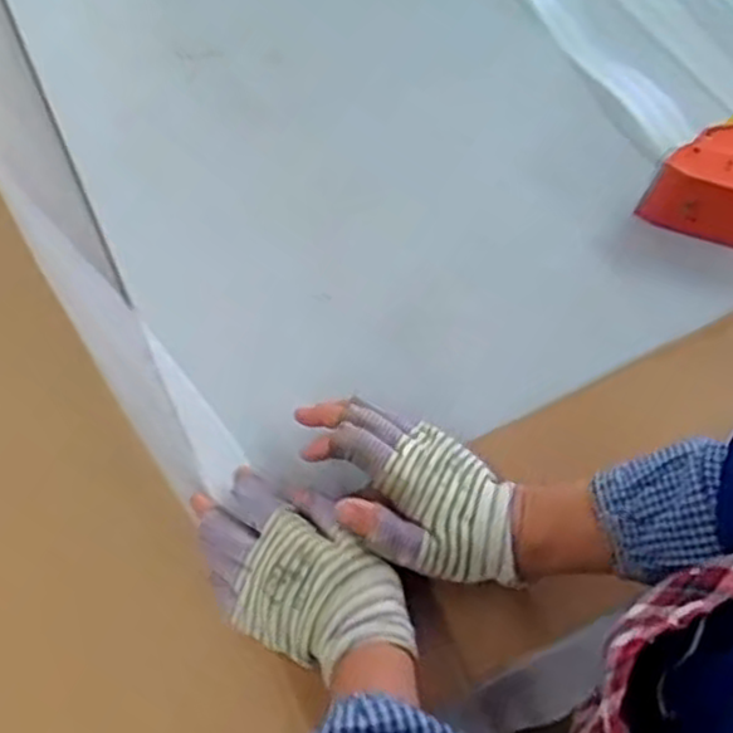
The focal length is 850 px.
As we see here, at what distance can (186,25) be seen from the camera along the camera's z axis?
769mm

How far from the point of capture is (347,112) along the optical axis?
747mm

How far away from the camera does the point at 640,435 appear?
2.341 feet

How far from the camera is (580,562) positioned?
20.95 inches

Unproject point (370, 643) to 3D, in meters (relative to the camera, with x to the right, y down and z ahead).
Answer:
(-0.001, 0.149, 0.490)

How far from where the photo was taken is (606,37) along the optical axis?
0.821 meters

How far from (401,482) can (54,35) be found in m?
0.534

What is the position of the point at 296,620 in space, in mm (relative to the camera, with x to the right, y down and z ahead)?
(-44, 146, 513)

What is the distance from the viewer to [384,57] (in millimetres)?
774

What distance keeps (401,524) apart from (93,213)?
1.186 feet

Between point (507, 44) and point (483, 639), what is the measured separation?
1.756ft

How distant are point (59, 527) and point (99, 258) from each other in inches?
9.52

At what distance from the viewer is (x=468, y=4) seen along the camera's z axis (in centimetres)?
82.3

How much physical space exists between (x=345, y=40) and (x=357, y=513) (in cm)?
47.5

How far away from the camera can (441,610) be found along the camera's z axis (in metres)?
0.565

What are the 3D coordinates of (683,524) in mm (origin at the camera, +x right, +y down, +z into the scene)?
(168, 82, 498)

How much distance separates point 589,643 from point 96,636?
392 millimetres

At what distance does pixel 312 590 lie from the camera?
50.6 centimetres
